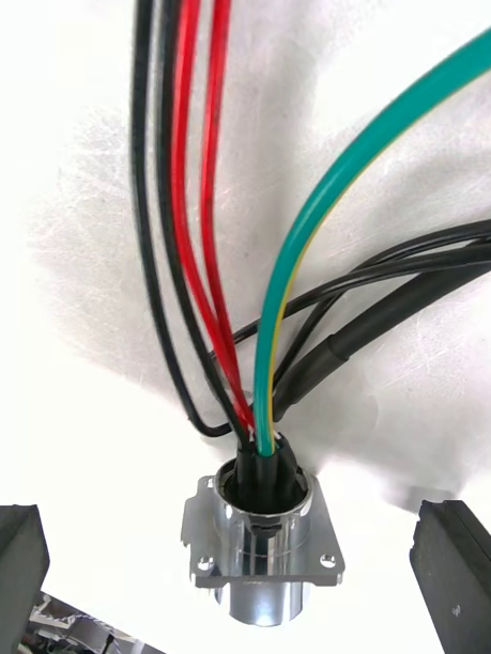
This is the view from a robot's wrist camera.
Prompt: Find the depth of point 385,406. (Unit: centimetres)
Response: 9.3 cm

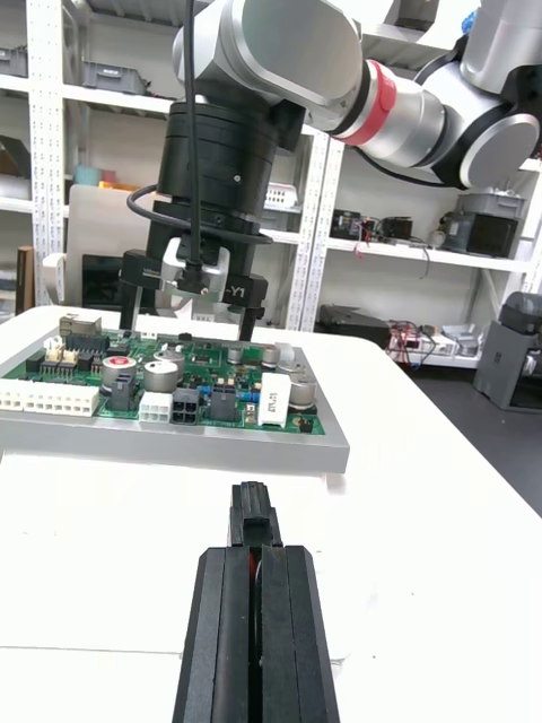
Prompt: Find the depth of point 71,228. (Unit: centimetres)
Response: 175.8 cm

